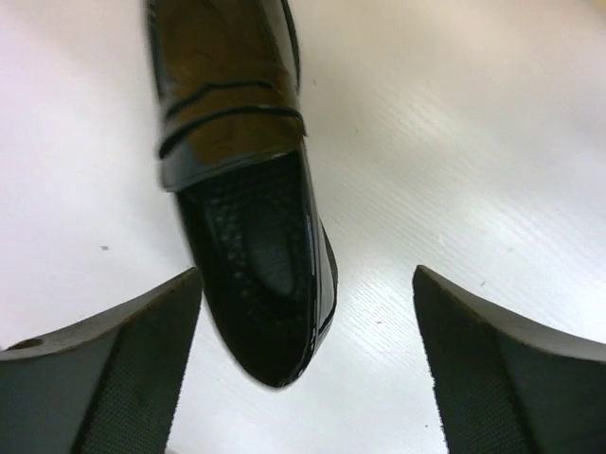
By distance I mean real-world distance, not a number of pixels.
spatial distance pixel column 469, row 343 to pixel column 10, row 112: 34.1 cm
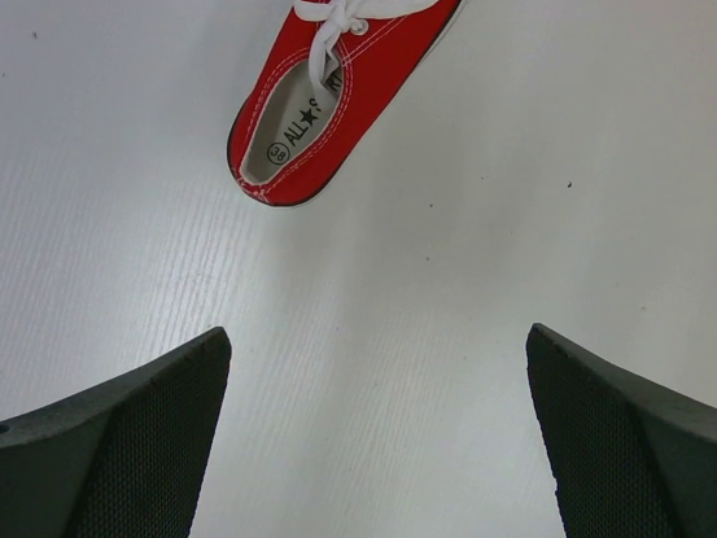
spatial distance pixel column 459, row 368 to pixel column 256, row 466: 15.1 cm
